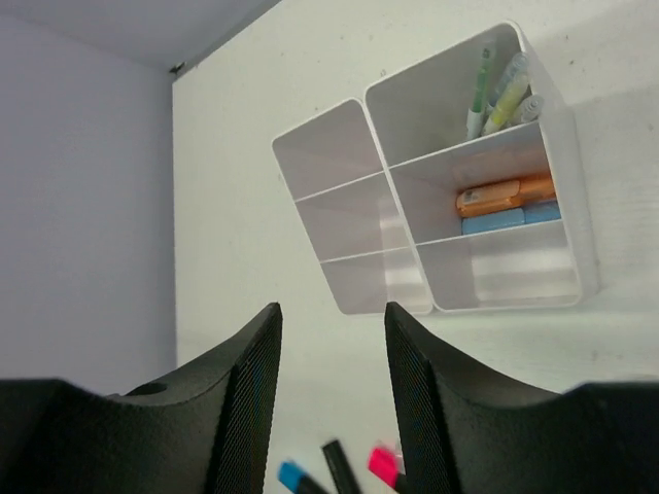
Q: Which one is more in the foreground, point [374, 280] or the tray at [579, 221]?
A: tray at [579, 221]
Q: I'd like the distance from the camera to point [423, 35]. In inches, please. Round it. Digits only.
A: 15
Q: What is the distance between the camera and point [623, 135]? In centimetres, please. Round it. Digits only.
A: 27
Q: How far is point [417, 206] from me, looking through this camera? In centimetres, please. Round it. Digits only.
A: 28
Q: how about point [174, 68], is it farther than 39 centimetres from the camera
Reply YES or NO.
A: YES
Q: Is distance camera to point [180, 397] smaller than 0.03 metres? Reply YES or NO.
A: NO
